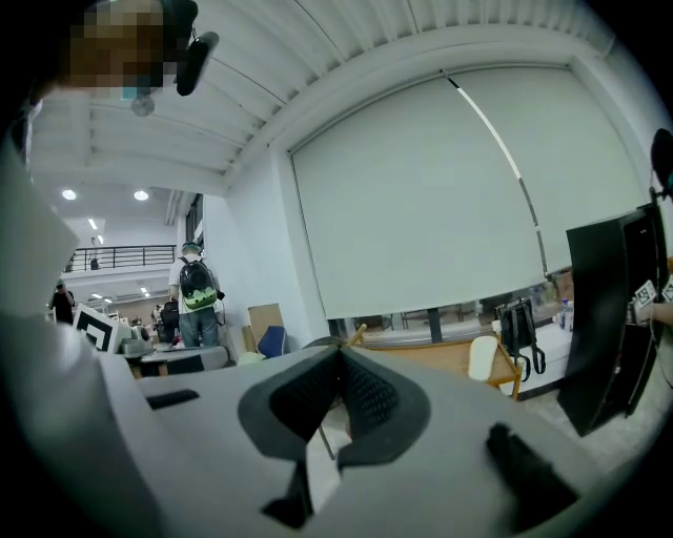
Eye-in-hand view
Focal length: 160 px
1. Which one's further back, point 372,125 or point 260,144?
point 260,144
2. How far away from the viewer does point 392,297 sit in feet? Just the number.
3.8
3. Give me the depth of point 273,142. [feet] Just the number.
4.7
4. What's the range from the camera to point 355,180 in feet? Just the number.
4.0
5. Range to point 388,176 in feet? Just the number.
3.6
6. How far is point 346,194 from me, looking through this camera in feet? Just the number.
4.2
7. Q: distance between point 260,144 and point 388,176 in feet? Just the number.
5.1
8. Distance, point 372,125 to point 273,142 in feet? Just the number.
3.6
